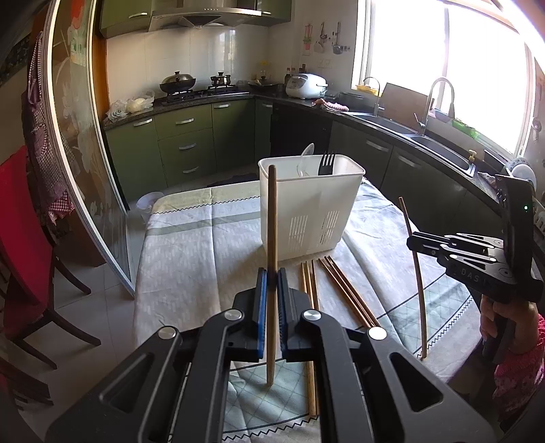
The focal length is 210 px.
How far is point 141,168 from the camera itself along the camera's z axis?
1.433 meters

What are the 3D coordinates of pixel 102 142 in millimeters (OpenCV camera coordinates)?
(-1185, -570, 1035)

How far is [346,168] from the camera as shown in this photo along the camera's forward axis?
31.0 cm

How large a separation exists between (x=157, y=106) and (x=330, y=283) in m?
1.792

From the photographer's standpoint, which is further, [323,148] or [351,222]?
[323,148]

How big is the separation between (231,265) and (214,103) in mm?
1572

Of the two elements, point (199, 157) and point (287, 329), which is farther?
point (199, 157)

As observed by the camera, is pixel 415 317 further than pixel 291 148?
No

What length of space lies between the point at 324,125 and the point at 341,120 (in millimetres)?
135

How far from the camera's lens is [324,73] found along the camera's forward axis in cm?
149.7

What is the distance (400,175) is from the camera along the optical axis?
0.843m

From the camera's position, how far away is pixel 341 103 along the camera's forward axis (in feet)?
4.344

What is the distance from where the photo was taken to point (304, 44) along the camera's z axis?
1.472 meters

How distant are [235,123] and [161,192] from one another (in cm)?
88.2

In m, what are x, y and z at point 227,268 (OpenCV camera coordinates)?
(-0.072, 0.073, 0.335)

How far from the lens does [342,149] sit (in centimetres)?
109.8

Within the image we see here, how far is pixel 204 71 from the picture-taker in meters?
1.635

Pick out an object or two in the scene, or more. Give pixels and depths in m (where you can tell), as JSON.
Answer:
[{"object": "glass sliding door", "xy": [78, 143]}, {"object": "sink counter", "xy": [426, 143]}, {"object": "black fork", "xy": [328, 163], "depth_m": 0.312}, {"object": "clear spoon", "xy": [306, 160]}, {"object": "white utensil basket", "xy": [317, 218], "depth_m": 0.302}, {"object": "wooden chopstick", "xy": [271, 218], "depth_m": 0.139}]
